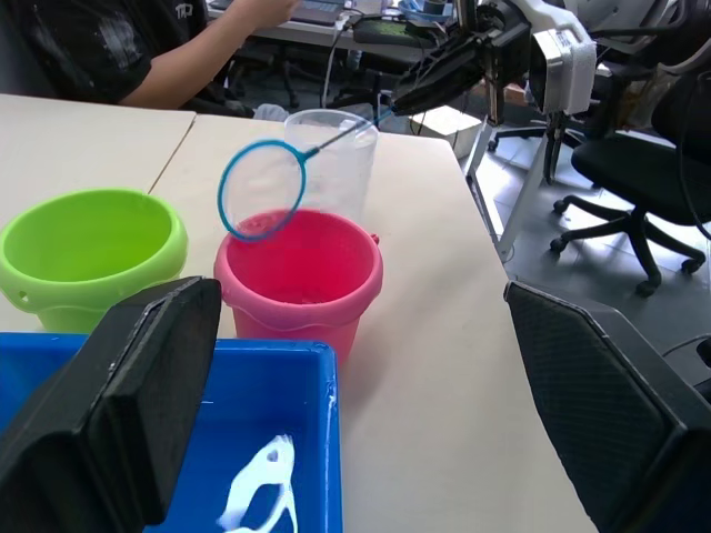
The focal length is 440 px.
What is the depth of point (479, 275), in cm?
45.6
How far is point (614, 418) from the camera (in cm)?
6.3
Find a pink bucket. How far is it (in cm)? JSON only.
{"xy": [302, 283], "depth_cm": 36.4}
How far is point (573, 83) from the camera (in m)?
0.266
